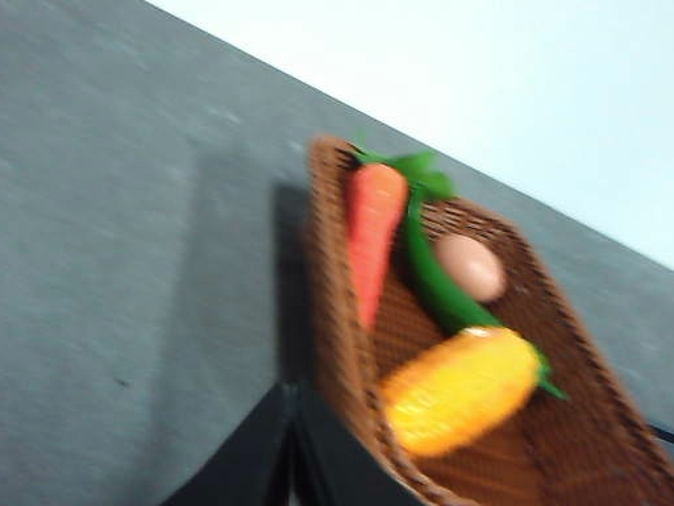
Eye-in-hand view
Determine, in the wrist camera frame, whether the TCP must shift up or down to point straight at the basket at column 571, row 464.
1. down
2. up
1

In which lateral direction, left or right, does the corn at column 460, row 389 sit relative to the gripper?
1. left
2. right
2

How far should I advance the hand so its fingertips are level with the basket at column 571, row 464?
1. 163 millimeters
2. 45 millimeters
3. 24 millimeters
4. 86 millimeters
1

How much more must the gripper move forward for its fingers to be level with the corn at column 460, row 389?
1. 19 millimeters
2. 136 millimeters
3. 37 millimeters
4. 71 millimeters
2

How far is the basket at column 571, row 464 displaced sideways from the gripper fingers?
1. 152 millimeters to the left
2. 152 millimeters to the right
2

